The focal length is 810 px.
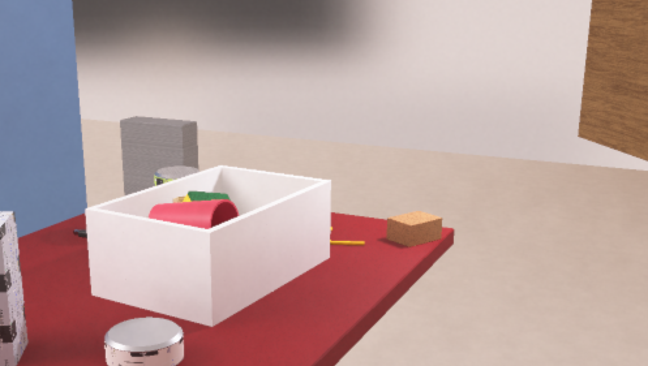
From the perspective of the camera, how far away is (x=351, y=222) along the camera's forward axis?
1.418m

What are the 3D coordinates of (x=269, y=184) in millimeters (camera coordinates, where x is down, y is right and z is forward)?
(2, -84, 1248)

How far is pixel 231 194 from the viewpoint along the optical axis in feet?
4.224

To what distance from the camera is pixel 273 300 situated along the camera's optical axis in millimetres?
1064

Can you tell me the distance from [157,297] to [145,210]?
0.545 ft

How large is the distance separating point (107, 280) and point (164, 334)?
0.697ft

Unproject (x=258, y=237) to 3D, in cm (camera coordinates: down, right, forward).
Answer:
(7.1, -8.4, 104.7)

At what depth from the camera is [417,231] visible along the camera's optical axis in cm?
129.0

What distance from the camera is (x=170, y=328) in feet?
2.905

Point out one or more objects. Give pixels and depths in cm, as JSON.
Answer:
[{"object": "can", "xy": [144, 347], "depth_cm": 84.1}, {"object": "box", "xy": [413, 228], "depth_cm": 128.3}]

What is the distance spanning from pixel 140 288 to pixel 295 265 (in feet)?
0.747

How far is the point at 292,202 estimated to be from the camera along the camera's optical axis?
1.113m

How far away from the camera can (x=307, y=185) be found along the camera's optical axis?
1215mm

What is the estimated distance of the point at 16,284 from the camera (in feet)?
2.885
